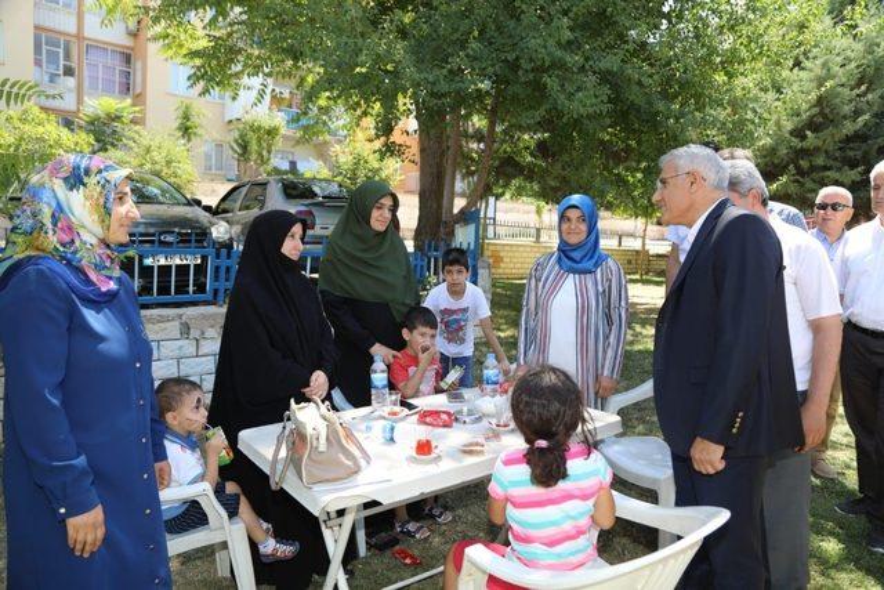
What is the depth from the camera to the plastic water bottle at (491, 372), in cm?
347.9
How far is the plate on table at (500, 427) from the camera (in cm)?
296.1
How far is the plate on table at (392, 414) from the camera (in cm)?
314.9
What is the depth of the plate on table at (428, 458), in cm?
252.9
